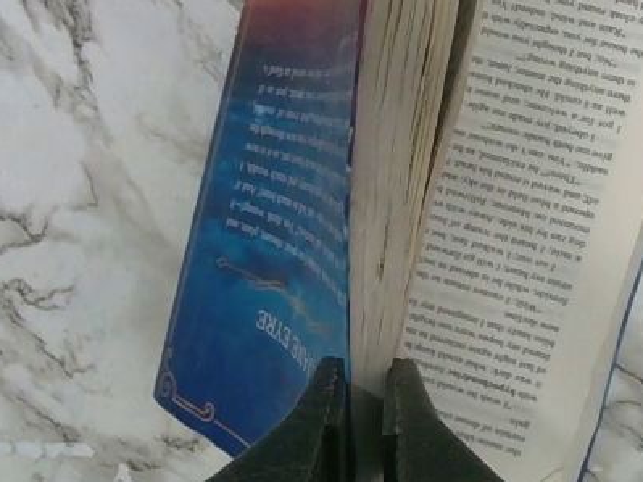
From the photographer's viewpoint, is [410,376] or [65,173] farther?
[65,173]

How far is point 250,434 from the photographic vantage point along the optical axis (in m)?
0.21

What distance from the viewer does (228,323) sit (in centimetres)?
21.9

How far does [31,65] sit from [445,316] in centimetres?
18.9

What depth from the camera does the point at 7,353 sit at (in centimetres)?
29.7

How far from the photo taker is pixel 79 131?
0.29m

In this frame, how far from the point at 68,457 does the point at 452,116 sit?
0.20 m

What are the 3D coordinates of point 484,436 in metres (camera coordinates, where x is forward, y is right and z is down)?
(0.248, 0.060, 0.072)

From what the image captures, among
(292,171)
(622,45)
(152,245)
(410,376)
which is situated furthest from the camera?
(152,245)

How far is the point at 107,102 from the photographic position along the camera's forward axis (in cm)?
28.4

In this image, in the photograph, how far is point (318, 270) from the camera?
0.18 metres

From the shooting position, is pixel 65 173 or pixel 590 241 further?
pixel 65 173

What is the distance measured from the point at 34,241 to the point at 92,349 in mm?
49

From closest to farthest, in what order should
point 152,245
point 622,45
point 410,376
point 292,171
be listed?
point 410,376
point 292,171
point 622,45
point 152,245

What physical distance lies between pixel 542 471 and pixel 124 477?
0.541ft

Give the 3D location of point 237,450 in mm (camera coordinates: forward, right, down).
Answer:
(218, -26, 65)

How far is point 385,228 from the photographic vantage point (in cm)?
13.3

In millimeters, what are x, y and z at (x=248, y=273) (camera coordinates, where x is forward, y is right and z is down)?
(211, -21, 10)

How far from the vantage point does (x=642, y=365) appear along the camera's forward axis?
0.767ft

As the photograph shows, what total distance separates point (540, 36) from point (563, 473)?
6.15 inches

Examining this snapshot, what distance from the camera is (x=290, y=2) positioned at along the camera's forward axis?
22.2cm

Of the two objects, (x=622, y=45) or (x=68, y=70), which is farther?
(x=68, y=70)
